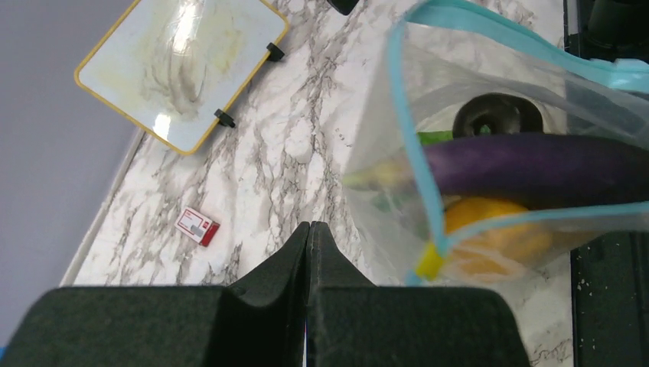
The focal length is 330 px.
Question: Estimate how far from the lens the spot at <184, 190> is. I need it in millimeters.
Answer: 549 millimeters

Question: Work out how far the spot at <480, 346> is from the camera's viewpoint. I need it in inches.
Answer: 1.2 inches

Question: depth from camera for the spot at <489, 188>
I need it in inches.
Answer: 6.9 inches

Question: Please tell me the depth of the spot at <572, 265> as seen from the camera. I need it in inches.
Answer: 11.8 inches

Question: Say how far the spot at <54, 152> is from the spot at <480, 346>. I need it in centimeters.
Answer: 73.0 centimeters

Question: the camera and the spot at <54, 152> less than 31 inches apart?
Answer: Yes

